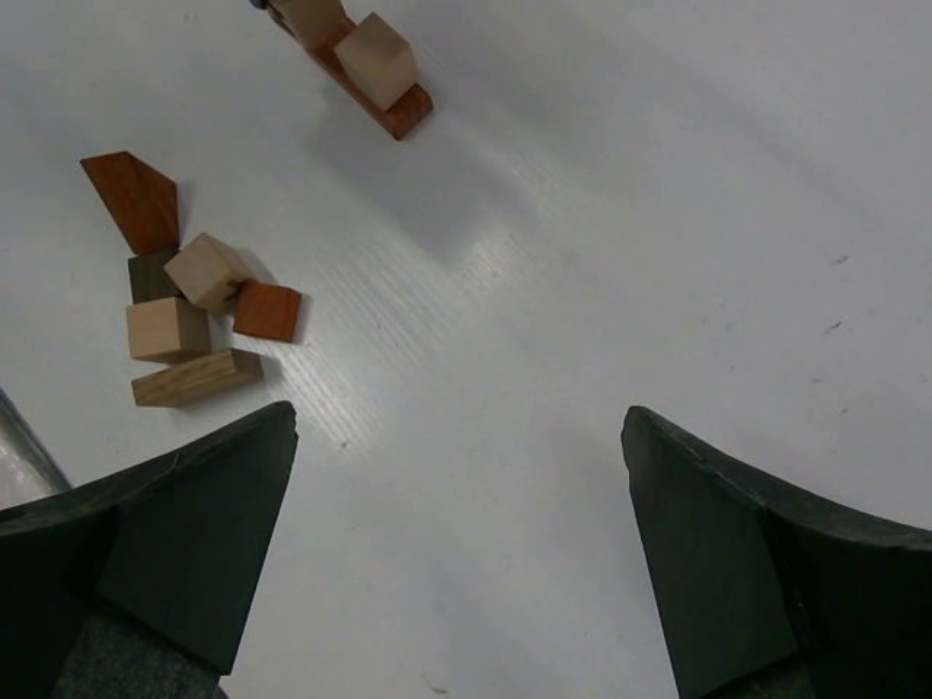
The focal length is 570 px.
Operator: Please work out how wide the tan bar is.
Robot: Approx. 2.3 cm.
Operator: From this vantage point, how far off is the tan bar?
Robot: Approx. 29.8 cm.
